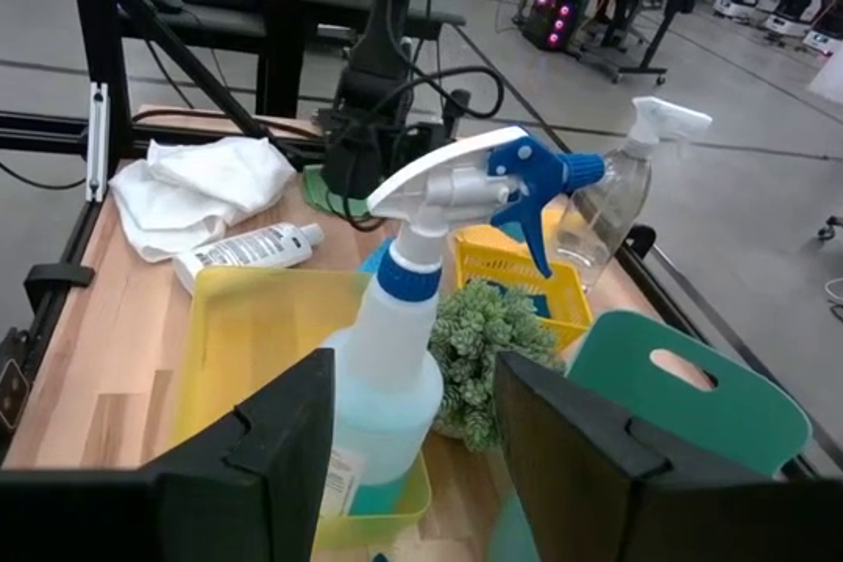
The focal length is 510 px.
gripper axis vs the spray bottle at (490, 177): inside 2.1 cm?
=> No
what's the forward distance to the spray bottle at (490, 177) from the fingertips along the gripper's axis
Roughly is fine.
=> 5 in
